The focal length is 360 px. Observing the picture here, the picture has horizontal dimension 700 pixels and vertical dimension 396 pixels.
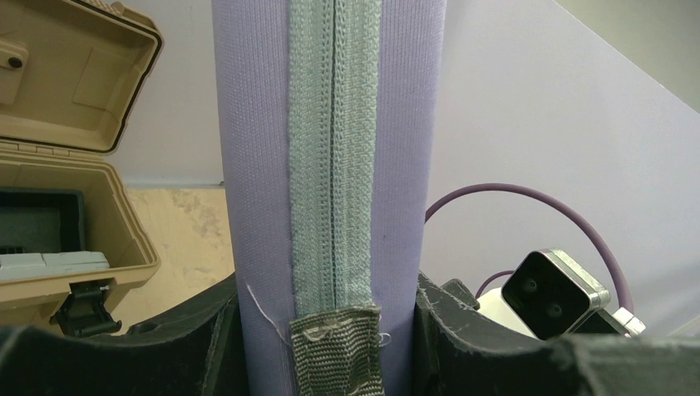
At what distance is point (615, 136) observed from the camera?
29.62 inches

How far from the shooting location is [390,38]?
0.209ft

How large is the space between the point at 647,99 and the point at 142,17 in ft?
3.080

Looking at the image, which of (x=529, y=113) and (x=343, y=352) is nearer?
(x=343, y=352)

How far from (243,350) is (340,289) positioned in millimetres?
23

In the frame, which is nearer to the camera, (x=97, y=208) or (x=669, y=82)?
(x=97, y=208)

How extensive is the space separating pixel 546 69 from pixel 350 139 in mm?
894

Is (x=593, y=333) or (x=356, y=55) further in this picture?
(x=593, y=333)

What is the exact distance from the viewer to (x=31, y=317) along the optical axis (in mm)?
431

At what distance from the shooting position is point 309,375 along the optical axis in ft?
0.253

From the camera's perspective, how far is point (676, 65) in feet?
2.736

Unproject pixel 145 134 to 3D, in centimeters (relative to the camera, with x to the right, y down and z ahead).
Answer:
(-45.7, -14.4, 76.6)

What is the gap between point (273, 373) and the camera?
8.0cm

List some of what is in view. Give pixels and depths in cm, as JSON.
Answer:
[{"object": "case", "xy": [256, 124], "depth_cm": 6.6}, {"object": "toolbox", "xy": [74, 82], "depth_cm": 52.4}]

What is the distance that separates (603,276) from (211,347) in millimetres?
913

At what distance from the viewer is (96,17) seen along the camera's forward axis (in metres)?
0.472

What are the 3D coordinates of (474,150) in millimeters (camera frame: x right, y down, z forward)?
(289, -123, 864)

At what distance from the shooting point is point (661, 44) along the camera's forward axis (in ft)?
2.771
